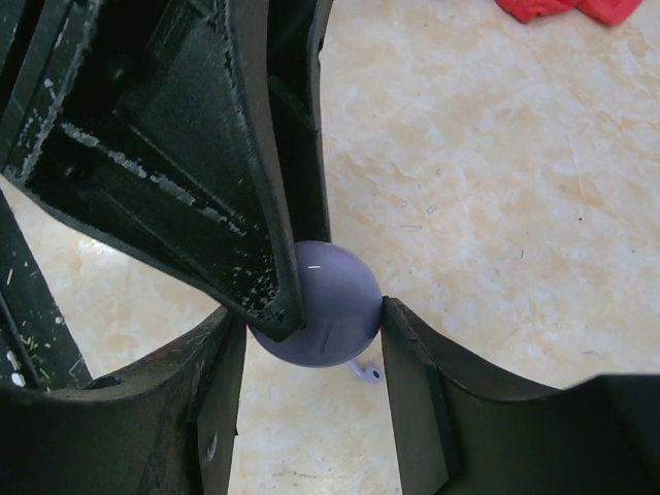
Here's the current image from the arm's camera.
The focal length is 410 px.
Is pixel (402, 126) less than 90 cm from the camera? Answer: yes
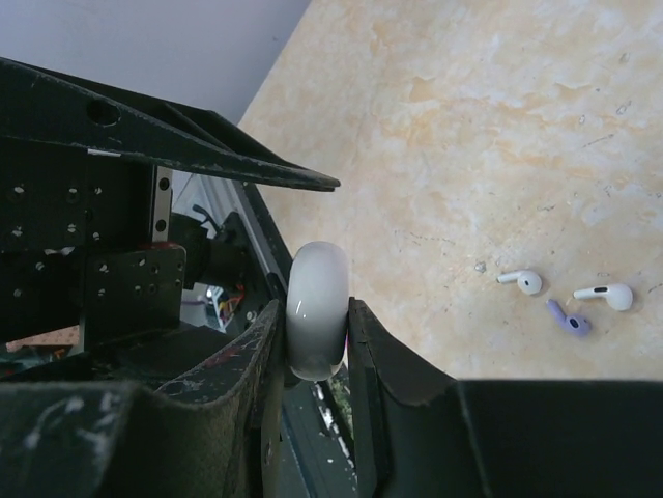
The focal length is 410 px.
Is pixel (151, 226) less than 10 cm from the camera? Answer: no
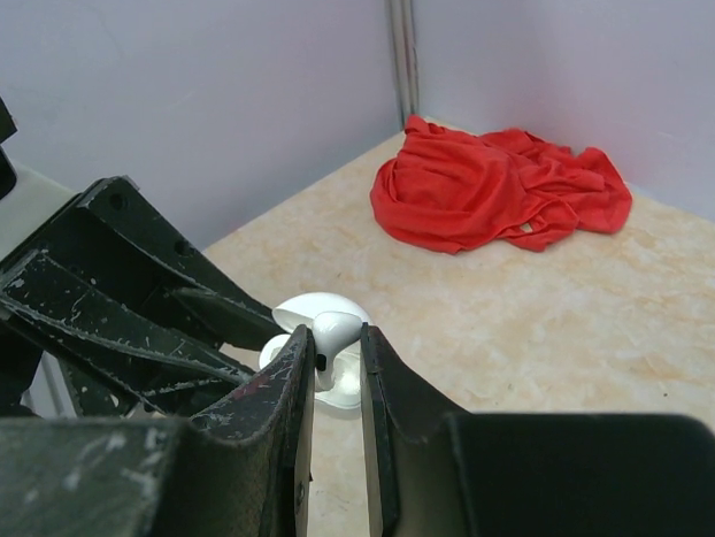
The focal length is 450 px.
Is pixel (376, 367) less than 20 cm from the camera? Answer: yes
